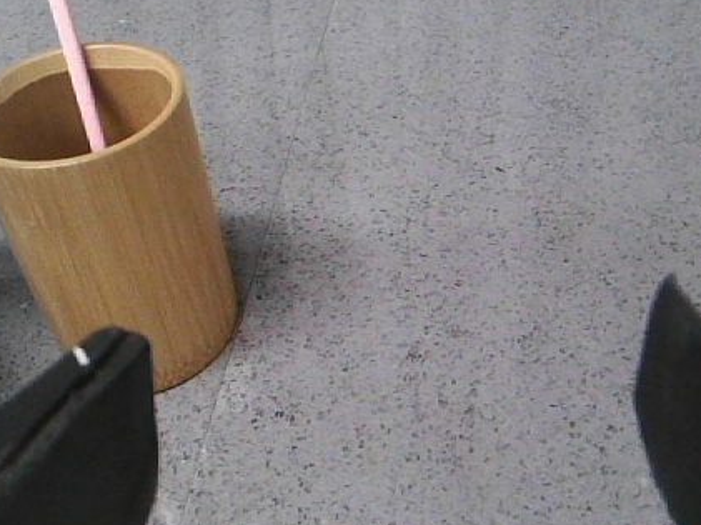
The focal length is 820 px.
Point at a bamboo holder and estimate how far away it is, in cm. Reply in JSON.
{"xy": [110, 229], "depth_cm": 30.0}
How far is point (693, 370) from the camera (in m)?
0.096
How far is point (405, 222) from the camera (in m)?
0.431
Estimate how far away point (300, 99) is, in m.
0.525
